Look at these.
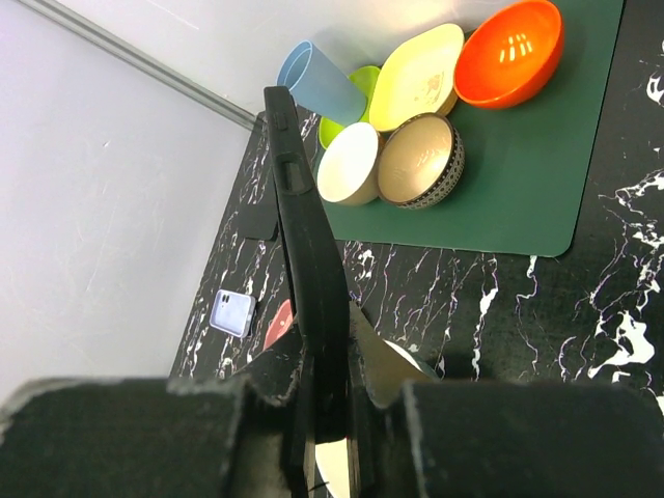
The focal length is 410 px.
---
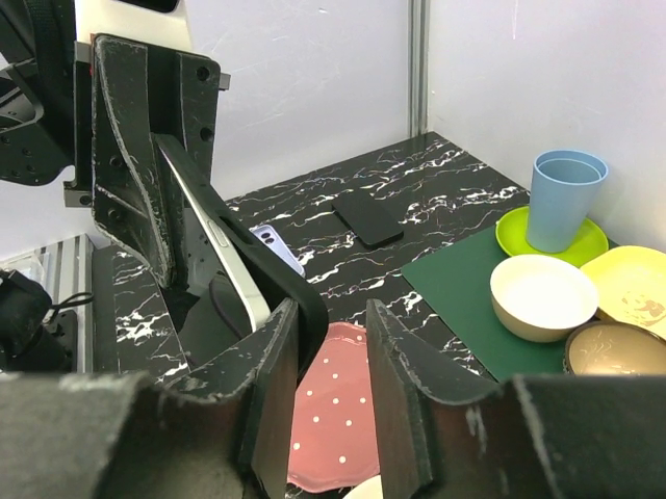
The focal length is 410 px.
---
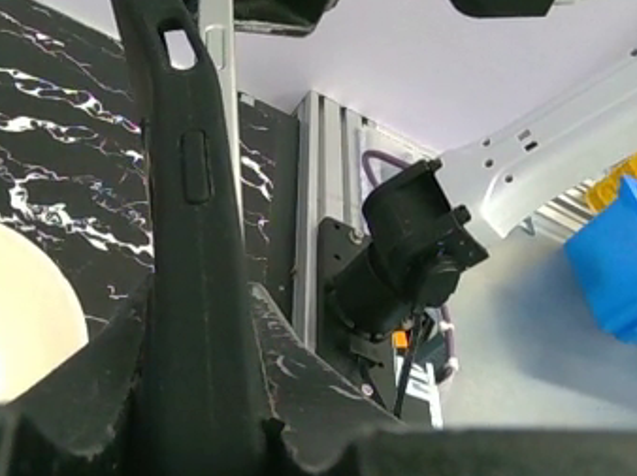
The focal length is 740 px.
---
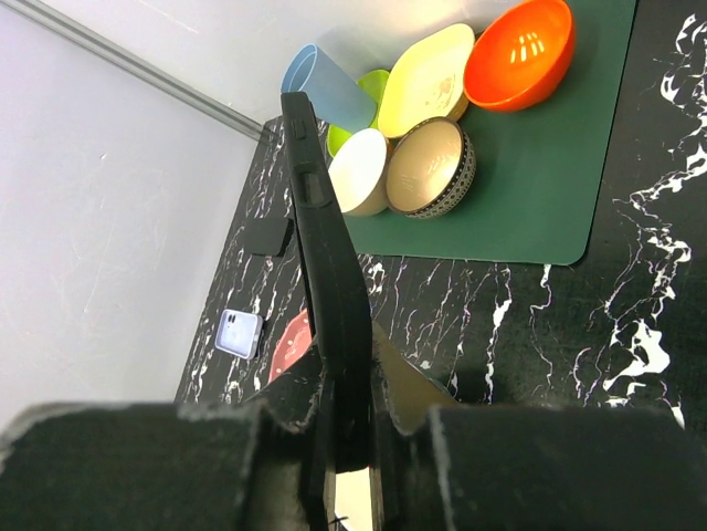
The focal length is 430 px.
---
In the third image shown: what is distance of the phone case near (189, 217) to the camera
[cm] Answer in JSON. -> {"result_cm": 9.5}
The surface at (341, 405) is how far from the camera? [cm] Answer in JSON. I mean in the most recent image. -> {"result_cm": 9.9}
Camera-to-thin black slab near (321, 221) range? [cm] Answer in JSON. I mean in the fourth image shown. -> {"result_cm": 11.2}
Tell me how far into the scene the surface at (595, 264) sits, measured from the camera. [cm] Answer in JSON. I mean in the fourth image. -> {"result_cm": 35.6}
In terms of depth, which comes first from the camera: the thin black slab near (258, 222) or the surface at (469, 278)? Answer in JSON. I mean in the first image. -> {"result": "surface at (469, 278)"}
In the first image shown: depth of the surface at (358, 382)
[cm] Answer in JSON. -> {"result_cm": 7.6}
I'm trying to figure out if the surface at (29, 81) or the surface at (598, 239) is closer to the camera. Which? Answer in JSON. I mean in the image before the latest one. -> {"result": "surface at (29, 81)"}
